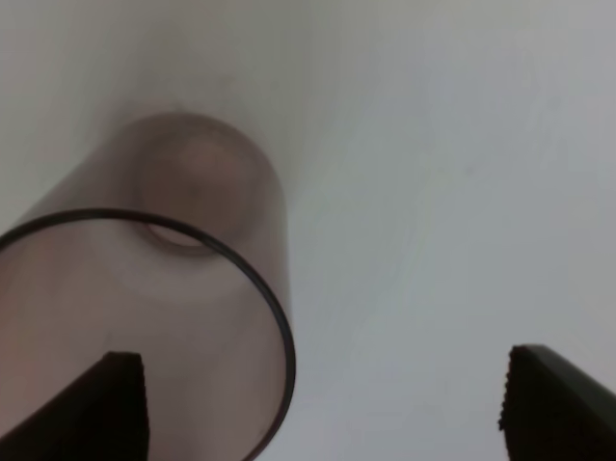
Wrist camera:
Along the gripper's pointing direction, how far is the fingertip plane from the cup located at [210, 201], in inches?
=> about 3.9 inches
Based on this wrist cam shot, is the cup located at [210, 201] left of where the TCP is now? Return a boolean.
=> true
